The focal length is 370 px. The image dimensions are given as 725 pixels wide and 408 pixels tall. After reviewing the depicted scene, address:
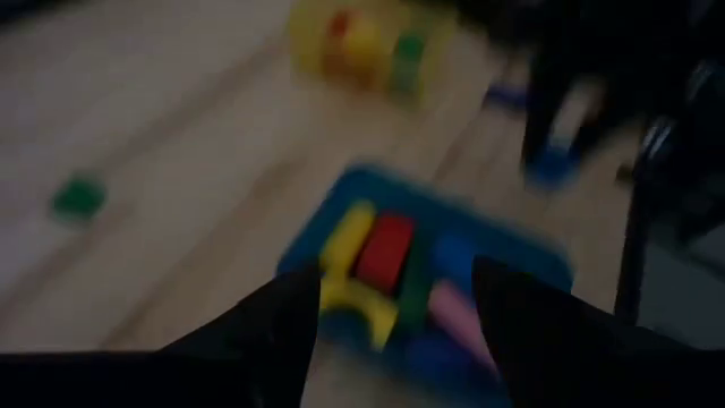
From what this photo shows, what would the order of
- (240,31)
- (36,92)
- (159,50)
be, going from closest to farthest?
(36,92) < (159,50) < (240,31)

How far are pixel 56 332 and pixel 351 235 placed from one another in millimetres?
225

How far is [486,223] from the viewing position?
0.975 feet

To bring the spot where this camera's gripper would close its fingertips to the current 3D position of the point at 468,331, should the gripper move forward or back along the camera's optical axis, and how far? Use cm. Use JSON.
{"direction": "forward", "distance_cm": 15.4}

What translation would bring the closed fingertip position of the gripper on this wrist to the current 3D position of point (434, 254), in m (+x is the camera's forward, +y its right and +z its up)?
(0.173, 0.043, -0.017)

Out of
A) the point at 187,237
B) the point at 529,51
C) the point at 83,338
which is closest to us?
the point at 83,338

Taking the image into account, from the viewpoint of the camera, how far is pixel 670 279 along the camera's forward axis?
358 mm

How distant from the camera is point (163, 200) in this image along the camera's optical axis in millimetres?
335

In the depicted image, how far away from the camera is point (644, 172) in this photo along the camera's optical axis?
443 millimetres

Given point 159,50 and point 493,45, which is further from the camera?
point 493,45

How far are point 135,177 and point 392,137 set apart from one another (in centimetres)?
26.5

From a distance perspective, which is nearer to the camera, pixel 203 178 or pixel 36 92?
pixel 203 178

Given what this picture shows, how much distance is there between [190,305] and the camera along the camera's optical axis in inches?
11.21

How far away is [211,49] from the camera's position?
47.1 centimetres

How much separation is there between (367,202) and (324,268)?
65mm

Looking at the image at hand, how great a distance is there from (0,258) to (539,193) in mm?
495

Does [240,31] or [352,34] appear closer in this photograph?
[352,34]

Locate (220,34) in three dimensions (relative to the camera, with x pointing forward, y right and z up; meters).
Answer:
(0.493, -0.196, 0.234)

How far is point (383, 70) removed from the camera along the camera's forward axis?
43.1 cm

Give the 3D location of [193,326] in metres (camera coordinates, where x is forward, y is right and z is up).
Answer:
(0.276, -0.130, -0.090)

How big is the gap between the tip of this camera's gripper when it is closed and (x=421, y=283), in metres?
0.19

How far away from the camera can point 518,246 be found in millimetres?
292

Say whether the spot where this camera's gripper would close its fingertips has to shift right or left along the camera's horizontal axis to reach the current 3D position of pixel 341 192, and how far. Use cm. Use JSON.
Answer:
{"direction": "left", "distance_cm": 2.9}

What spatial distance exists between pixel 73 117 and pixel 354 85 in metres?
0.31

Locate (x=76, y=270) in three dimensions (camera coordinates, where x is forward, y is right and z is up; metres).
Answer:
(0.288, -0.229, -0.050)

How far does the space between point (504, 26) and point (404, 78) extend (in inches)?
8.95

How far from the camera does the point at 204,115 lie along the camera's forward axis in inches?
15.87
